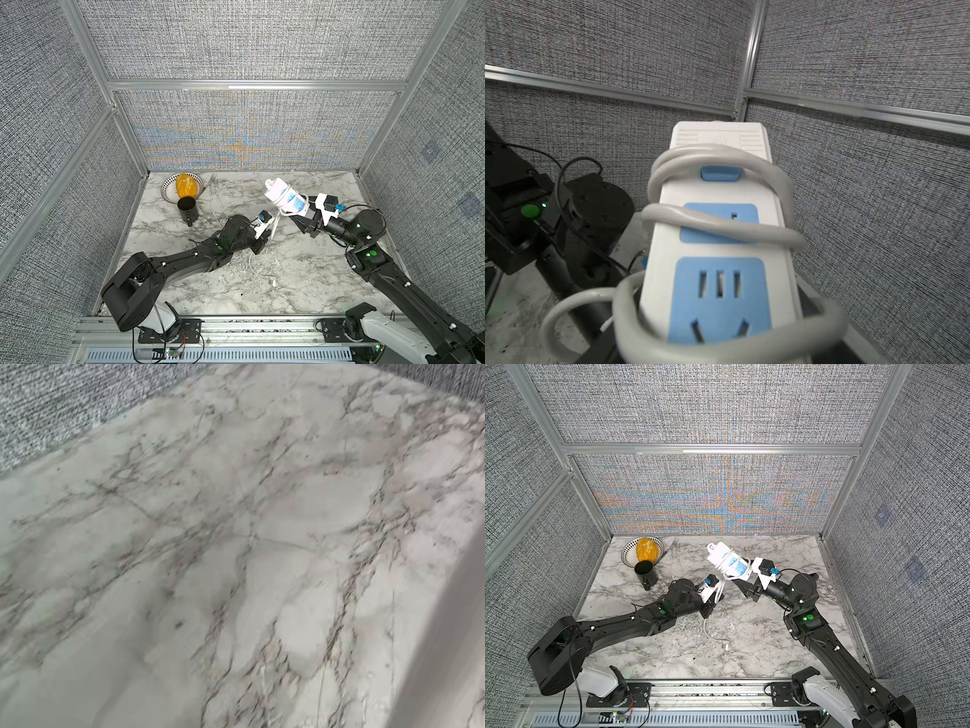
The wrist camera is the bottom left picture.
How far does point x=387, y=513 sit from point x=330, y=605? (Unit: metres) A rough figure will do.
0.12
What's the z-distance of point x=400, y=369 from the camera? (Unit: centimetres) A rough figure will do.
57
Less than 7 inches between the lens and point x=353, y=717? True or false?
false
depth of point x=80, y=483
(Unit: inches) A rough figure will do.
17
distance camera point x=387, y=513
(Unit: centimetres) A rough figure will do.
35
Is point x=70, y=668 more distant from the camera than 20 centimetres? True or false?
true
